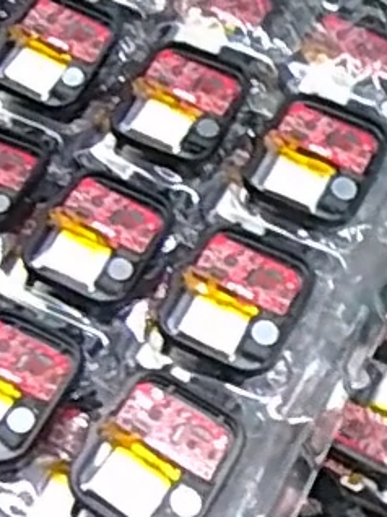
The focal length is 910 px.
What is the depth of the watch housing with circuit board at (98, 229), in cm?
28.5
